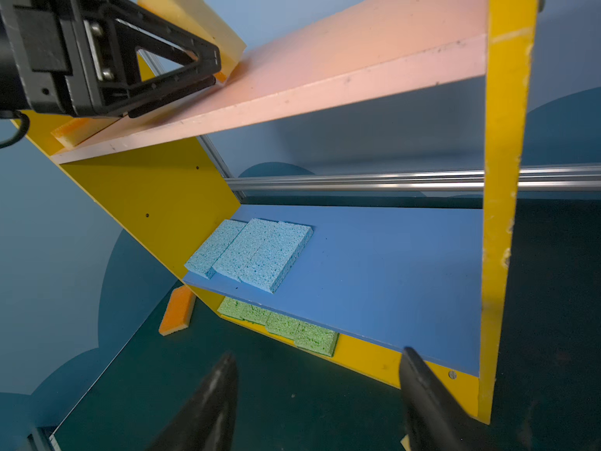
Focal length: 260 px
how far forward along the gripper's axis is the green sponge at (314, 338) relative to the finger tips
(in centimetres) Digits only.
Answer:
24.7
How far sideways must you move the gripper to be aligned with the blue board at (384, 277) (centimetres)?
Answer:
9.7 to the right
Does the TCP fall short of the blue board at (384, 277) after 30 centimeters along its heading?
Answer:
No
How far do the fingertips need to slide left or right to match up with the green sponge at (314, 338) (centimetres)?
Answer:
0.6 to the right
